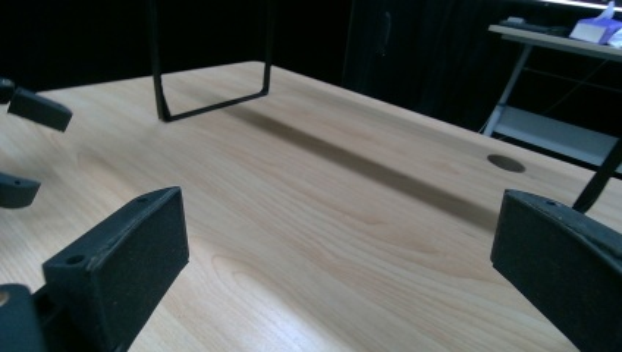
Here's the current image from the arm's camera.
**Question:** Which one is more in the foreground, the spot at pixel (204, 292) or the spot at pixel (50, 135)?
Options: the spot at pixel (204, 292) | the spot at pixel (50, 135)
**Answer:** the spot at pixel (204, 292)

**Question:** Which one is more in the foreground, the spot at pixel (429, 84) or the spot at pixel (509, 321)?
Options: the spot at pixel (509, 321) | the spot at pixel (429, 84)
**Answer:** the spot at pixel (509, 321)

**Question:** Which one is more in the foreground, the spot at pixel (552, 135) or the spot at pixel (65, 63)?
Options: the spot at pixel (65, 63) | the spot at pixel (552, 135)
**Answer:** the spot at pixel (65, 63)

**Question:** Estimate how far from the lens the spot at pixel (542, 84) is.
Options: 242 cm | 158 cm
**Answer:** 158 cm

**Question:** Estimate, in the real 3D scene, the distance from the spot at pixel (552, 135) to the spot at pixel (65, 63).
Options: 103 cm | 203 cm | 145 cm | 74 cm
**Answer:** 203 cm

